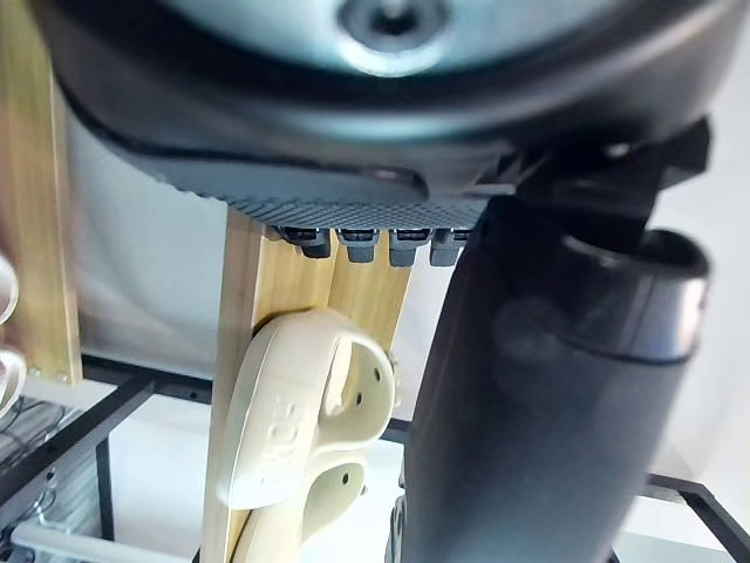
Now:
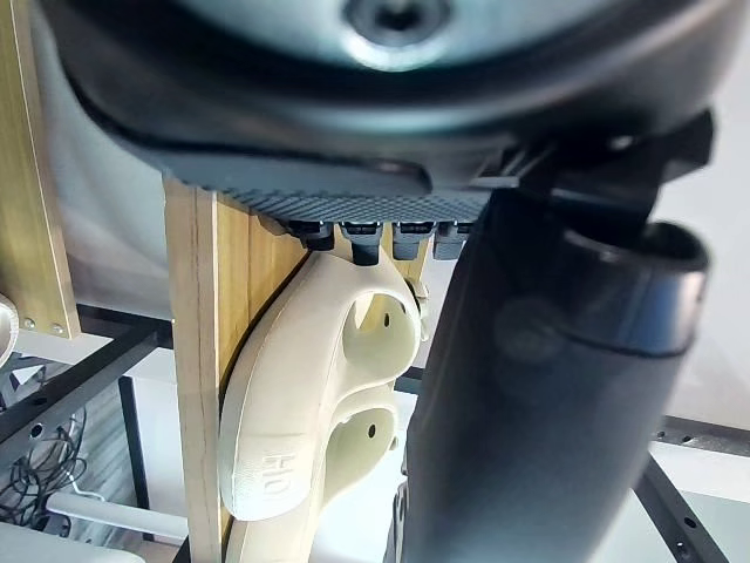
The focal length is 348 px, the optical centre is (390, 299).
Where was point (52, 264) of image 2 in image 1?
[63, 320]
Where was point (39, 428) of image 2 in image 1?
[51, 473]
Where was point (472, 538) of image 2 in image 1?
on the gripper
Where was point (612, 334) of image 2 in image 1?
on the gripper
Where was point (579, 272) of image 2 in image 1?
on the gripper
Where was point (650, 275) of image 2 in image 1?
on the gripper
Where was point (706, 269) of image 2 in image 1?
on the gripper
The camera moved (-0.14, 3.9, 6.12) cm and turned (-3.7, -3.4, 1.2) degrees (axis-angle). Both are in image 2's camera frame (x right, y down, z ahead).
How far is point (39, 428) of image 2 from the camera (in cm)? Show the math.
In image 1: (51, 473)
Lens distortion: small
With the camera's turn undone = (51, 473) rotated by (3.7, 3.4, -1.2) degrees = (101, 444)
Shift in x = 101 - 39 = 62 px
Pixels from centre = 101 - 390 = -289 px
Depth = (focal length * move right - pixels from centre * move ahead) / shift = (348 * (-0.14) - (-289) * 6.12) / 62 = (-48.72 - (-1768.68)) / 62 = 1719.96 / 62 = 27.7 cm
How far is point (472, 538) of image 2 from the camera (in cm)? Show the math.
In image 1: it moves with the camera, so can't triangulate
Depth by eye ≈ 6.2 cm
